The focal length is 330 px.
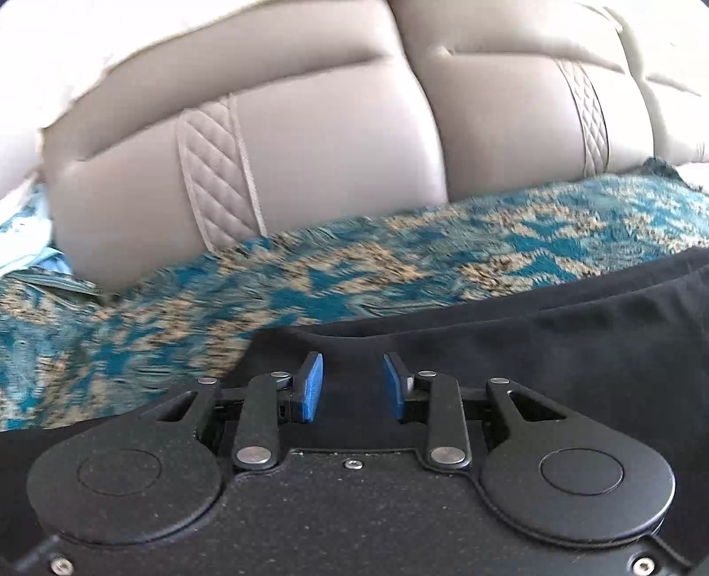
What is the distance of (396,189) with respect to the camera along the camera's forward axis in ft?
1.525

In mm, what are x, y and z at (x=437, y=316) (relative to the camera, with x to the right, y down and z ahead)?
(54, 24, 215)

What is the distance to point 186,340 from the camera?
280 mm

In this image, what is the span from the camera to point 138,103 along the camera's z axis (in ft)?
1.229

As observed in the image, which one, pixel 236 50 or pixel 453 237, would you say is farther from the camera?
pixel 236 50

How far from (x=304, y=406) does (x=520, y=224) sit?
33.3 cm

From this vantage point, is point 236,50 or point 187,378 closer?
point 187,378

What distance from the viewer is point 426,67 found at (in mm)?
456

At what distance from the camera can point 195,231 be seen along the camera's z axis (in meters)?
0.412

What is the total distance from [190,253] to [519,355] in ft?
1.374

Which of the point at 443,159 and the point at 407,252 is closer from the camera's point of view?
the point at 407,252

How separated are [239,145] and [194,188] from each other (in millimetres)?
83

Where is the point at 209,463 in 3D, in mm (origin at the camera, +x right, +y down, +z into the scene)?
(-29, 37, 54)

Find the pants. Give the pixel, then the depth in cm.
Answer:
[554, 355], 17.0 cm

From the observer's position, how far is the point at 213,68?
0.385 meters

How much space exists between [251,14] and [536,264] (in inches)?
20.39

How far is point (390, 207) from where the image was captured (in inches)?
18.55

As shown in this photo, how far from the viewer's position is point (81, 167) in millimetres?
380
